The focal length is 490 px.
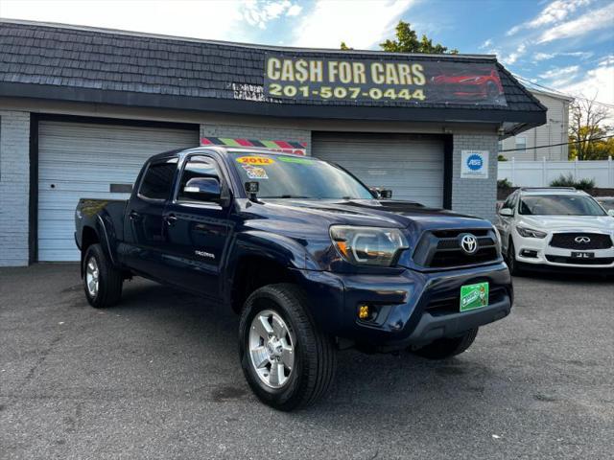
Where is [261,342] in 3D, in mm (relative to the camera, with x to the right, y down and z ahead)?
(-320, 792, 3432)

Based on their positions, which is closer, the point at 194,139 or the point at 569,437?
the point at 569,437

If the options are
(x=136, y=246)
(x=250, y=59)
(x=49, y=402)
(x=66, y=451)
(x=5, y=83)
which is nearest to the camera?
(x=66, y=451)

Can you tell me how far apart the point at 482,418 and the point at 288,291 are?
1.49 meters

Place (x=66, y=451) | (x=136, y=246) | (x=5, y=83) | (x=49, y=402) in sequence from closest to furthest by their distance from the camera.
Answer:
(x=66, y=451), (x=49, y=402), (x=136, y=246), (x=5, y=83)

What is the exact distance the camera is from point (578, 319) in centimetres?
566

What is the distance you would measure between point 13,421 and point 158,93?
7335 mm

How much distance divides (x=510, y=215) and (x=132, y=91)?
7.47m

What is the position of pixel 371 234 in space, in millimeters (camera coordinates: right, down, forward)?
(401, 27, 3021)

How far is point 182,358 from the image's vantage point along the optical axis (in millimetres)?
4238

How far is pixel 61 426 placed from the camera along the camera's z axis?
296 cm

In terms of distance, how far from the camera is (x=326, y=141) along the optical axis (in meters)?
11.0

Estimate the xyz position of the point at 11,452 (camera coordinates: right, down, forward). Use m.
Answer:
(-1.61, 1.22, 2.66)

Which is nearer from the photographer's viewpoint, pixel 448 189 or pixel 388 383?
pixel 388 383

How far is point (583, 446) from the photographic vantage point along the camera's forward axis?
2783mm

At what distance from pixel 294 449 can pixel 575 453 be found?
1554mm

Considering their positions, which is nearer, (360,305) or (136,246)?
(360,305)

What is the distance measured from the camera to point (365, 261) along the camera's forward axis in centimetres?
297

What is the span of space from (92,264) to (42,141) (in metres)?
5.04

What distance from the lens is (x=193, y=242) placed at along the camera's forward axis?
4.14 meters

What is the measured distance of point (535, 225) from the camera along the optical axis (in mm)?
8297

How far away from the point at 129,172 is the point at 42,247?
2280mm

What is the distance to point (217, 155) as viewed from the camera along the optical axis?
420 centimetres
